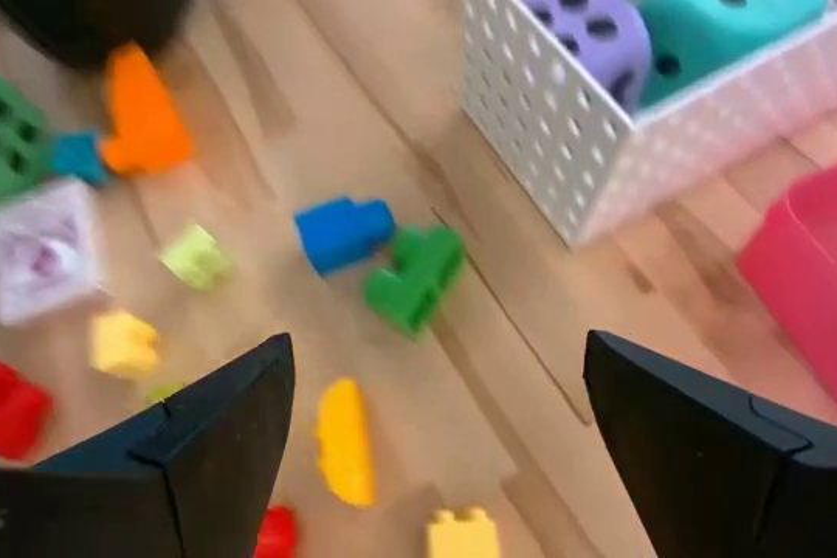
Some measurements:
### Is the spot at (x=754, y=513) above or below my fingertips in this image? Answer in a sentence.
The spot at (x=754, y=513) appears below the fingertips in the image.

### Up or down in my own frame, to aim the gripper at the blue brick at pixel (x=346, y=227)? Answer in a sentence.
To aim directly at the blue brick at pixel (x=346, y=227), the end effector must shift, in its own frame, down.

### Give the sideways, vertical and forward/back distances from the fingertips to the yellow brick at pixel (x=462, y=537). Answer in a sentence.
I can touch the yellow brick at pixel (x=462, y=537) with my fingertips by moving 16 mm to the right, 143 mm down and 85 mm forward.

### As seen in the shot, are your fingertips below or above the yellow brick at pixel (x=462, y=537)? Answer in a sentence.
In the shot, the fingertips are above the yellow brick at pixel (x=462, y=537).

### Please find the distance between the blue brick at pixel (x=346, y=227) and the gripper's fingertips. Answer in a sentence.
From the fingertips, the distance to the blue brick at pixel (x=346, y=227) comes to 214 mm.

